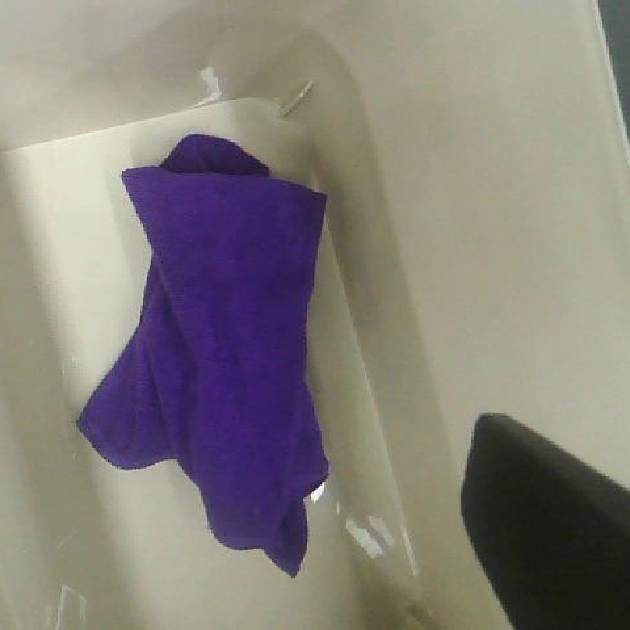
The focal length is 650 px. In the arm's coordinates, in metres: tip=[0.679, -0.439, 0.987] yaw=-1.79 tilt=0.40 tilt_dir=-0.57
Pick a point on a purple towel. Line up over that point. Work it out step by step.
Purple towel: at (226, 341)
Where the gripper would land: (160, 363)
Gap right in the picture ≈ 0.026 m
Gap up in the picture ≈ 0.011 m
Picture right, in the arm's axes = (cos(yaw), sin(yaw)) = (cos(-1.79), sin(-1.79)) = (-0.217, -0.976)
Picture up, in the arm's axes = (-sin(yaw), cos(yaw)) = (0.976, -0.217)
Move = gap right × picture right + gap up × picture up = 0.026 × (-0.217, -0.976) + 0.011 × (0.976, -0.217) = (0.005, -0.028) m
Target = tip + move = (0.679, -0.439) + (0.005, -0.028) = (0.684, -0.467) m
Length of the move = √(0.005² + (-0.028)²) = 0.028 m
Lined up to begin with (within 0.02 m)? 0.028 ≥ 0.02, so no
